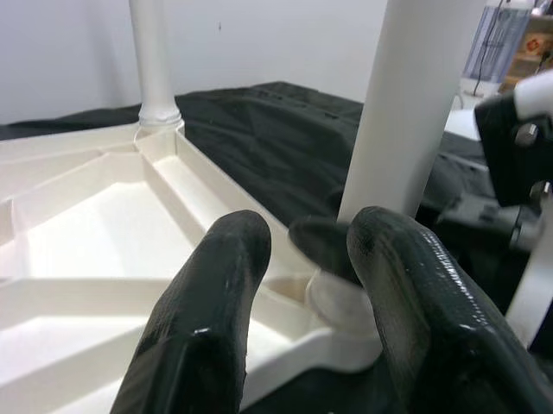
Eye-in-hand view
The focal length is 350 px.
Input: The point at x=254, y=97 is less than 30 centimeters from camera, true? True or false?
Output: false
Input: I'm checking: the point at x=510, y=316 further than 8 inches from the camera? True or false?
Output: false
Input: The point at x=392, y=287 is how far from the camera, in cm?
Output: about 7.0 centimeters
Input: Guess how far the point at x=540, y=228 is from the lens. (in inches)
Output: about 4.5 inches
